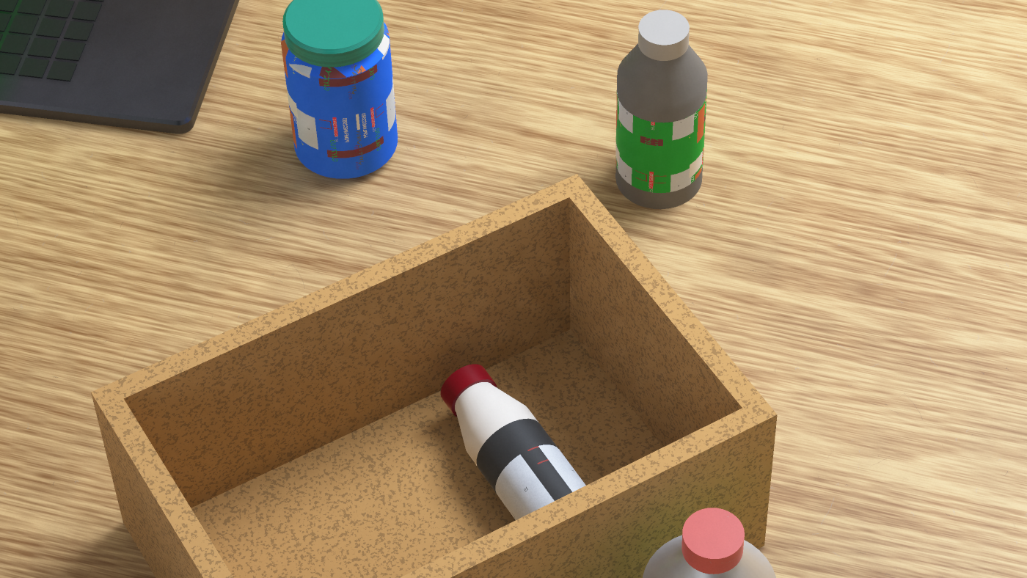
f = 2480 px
> How far from the camera would you say the jar seen at (340, 86) is in m? Return JSON.
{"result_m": 1.49}
> Need depth of the bottle seen at (661, 114) from the camera. Measure in m. Return JSON.
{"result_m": 1.48}
> Where along the depth axis is point (596, 370), counting from the camera in m? Return JSON.
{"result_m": 1.46}
> Quick one: point (259, 567) or point (173, 97), which is farther out from the camera? Return JSON.
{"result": "point (173, 97)"}
> Please tell me the depth of point (893, 144) as seen from the camera. Measure in m. Return JSON.
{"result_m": 1.57}
